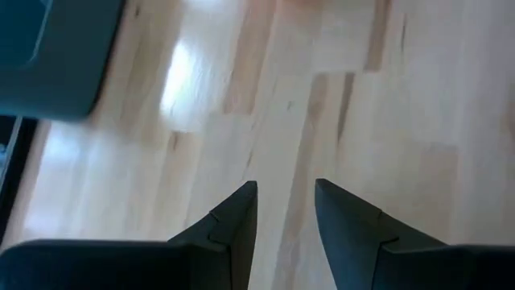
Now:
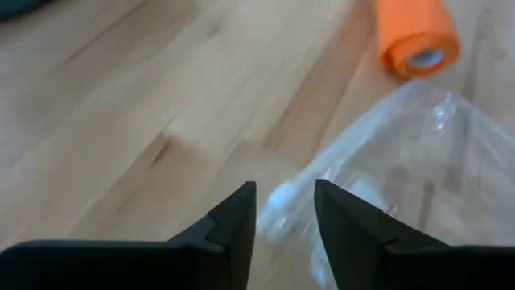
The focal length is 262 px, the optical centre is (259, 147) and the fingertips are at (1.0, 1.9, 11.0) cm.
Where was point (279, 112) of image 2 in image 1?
[229, 73]
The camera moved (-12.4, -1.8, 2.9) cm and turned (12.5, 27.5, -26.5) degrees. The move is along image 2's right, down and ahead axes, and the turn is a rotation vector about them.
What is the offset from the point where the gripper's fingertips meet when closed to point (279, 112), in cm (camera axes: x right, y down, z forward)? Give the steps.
Same point in image 1: (229, 73)
Lens distortion: small
Without the rotation = (229, 73) rotated by (-12.5, -27.5, 26.5) degrees = (122, 87)
Parallax in x = 122 - 279 = -157 px
Pixels from centre = 122 - 259 = -137 px
Depth = (focal length * move right - pixels from centre * move ahead) / parallax = (262 * (-12.4) - (-137) * 2.9) / (-157) = (-3248.8 - (-397.3)) / (-157) = -2851.5 / (-157) = 18.2 cm
Right of the camera = (x - centre x) * depth / focal length = (279 - 259) * 18.2 / 262 = 1.4 cm
Down from the camera = (y - centre y) * depth / focal length = (112 - 147) * 18.2 / 262 = -2.4 cm
From the fingertips = (right, down, depth) - fingertips = (1.4, -2.4, 18.2) - (1.0, 1.9, 11.0) = (0.4, -4.3, 7.2) cm
Would closing now pinch that exact spot? no
